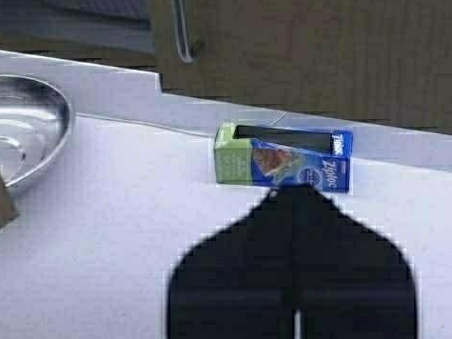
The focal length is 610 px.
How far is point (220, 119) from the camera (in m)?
0.82
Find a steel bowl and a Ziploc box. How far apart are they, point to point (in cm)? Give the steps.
Steel bowl: at (30, 115), depth ≈ 83.7 cm
Ziploc box: at (252, 155), depth ≈ 75.8 cm
Difference across the image ≈ 31.7 cm
Depth difference = 83.7 - 75.8 = 7.9 cm
Straight-line distance = √(difference across the image² + depth difference²) = √(31.7² + 7.9²) = 32.7 cm
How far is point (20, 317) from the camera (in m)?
0.64
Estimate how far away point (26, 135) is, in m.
0.83
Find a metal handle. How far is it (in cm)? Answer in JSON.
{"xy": [183, 44], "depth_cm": 39.0}
